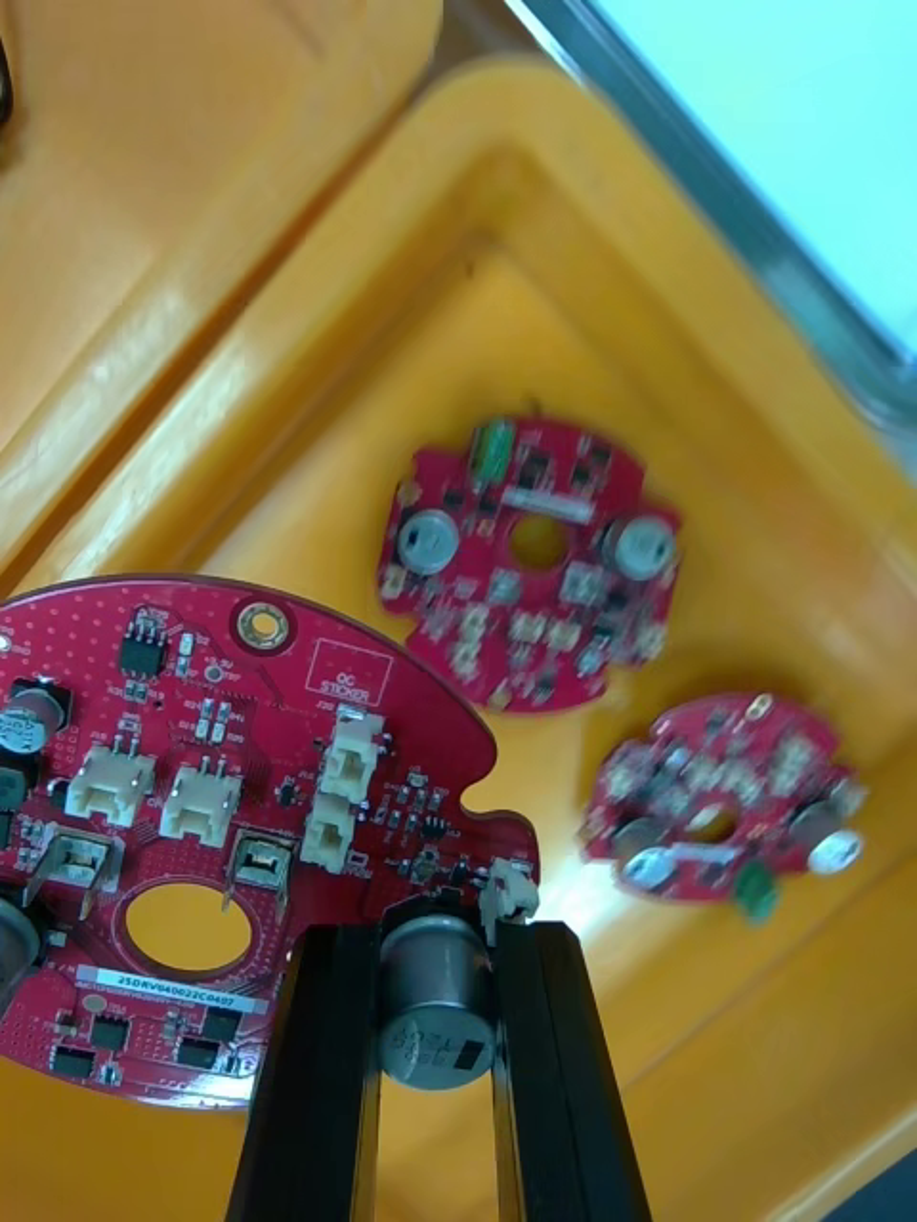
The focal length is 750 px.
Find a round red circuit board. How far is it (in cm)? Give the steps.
Position in the image: (705, 795)
Edges: (584, 831), (843, 767)
Size in the image = √((843 − 584)² + (831 − 767)²) = 267 px
Physical size ≈ 9.1 cm
Depth = focal length × physical size / size in the image = 750 × 9.1 / 267 = 25.6 cm
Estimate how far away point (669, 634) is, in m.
0.248
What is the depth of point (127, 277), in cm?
20.9
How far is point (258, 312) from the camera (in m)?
0.154
